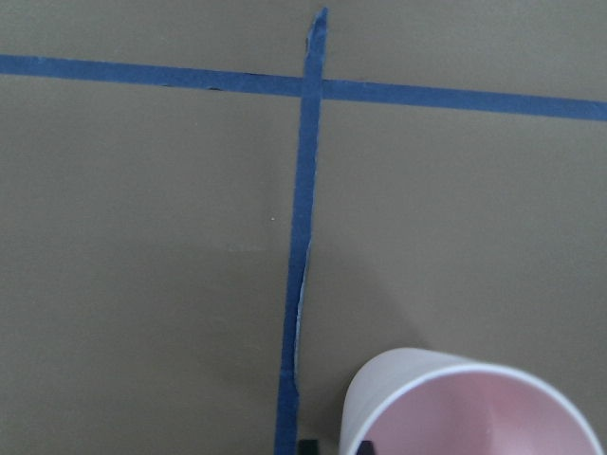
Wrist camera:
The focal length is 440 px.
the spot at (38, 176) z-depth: 0.212 metres
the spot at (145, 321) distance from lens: 0.207 metres
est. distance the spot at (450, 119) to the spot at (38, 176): 0.202 metres
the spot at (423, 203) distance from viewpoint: 0.214 metres
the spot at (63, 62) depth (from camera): 0.217 metres
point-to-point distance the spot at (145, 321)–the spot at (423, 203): 0.144 metres
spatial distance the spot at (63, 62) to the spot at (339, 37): 0.137 metres
